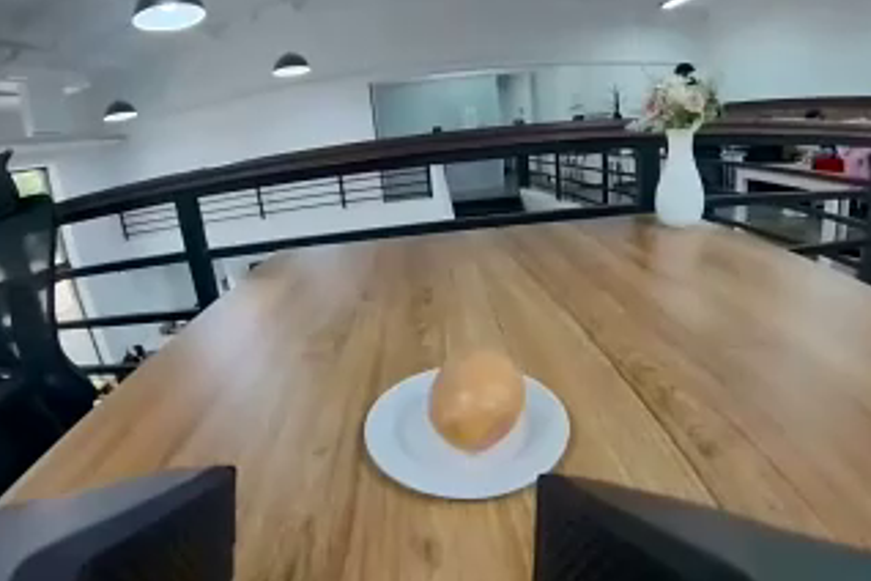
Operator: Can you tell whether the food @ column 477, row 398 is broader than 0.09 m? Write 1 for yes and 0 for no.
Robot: 0
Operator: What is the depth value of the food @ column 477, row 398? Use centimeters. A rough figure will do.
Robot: 27 cm
